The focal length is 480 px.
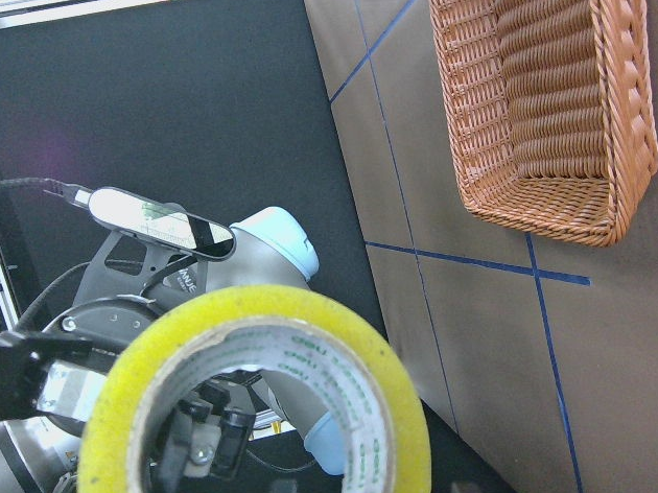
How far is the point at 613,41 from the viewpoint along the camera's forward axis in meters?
0.315

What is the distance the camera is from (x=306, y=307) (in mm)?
147

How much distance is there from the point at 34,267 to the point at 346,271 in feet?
2.685

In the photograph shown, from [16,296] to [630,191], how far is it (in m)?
1.326

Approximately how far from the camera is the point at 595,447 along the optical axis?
1.818 ft

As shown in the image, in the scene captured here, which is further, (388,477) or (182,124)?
(182,124)

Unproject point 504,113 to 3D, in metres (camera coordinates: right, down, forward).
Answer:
(0.196, -0.148, 0.536)

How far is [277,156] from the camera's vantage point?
1.336m

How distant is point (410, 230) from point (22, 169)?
99.8 centimetres

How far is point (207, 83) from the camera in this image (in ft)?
4.230

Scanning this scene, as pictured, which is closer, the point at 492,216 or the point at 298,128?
the point at 492,216

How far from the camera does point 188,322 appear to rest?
0.462 feet

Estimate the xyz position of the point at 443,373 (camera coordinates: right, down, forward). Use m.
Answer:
(0.239, 0.265, 1.007)

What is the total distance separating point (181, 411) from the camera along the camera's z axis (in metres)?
0.270

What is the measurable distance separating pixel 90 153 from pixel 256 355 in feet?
4.208

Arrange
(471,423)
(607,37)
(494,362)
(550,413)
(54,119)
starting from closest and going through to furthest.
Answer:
(607,37)
(550,413)
(494,362)
(471,423)
(54,119)

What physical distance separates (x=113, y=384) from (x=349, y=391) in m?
0.070

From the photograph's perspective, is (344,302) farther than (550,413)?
Yes

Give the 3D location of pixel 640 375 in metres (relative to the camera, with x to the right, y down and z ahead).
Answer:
(0.296, 0.123, 0.455)

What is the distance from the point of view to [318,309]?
0.484ft

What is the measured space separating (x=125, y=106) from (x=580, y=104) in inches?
45.17

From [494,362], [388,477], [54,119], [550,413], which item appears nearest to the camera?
[388,477]

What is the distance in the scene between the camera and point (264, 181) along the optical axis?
4.383 feet
